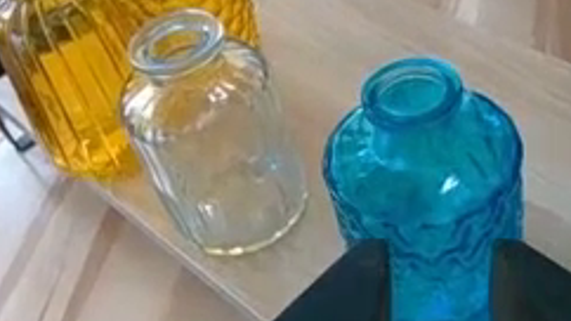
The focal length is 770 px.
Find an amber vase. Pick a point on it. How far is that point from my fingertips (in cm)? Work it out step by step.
Where the fingertips would meet: at (450, 274), depth ≈ 11.0 cm
Amber vase: at (57, 20), depth ≈ 32.6 cm
Forward = object depth - fingertip depth = 32.6 - 11.0 = 21.6 cm
Right of the fingertips ≈ -14.8 cm
Down from the fingertips ≈ -7.1 cm
Distance = sqrt(forward^2 + right^2 + down^2) = sqrt(21.6^2 + (-14.8)^2 + (-7.1)^2) = 27.1 cm
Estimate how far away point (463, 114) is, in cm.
22.9
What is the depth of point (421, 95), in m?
0.223
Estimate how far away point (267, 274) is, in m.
0.319
